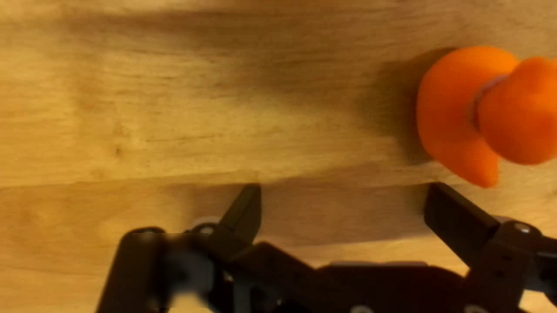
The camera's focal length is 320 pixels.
In camera coordinates, the duck at (461, 108) has a depth of 11 cm.
The Euclidean distance from the duck at (461, 108) to pixel (71, 249) measures 19 cm.
A string stretched from pixel (177, 189) to pixel (427, 131) would measure 11 cm.
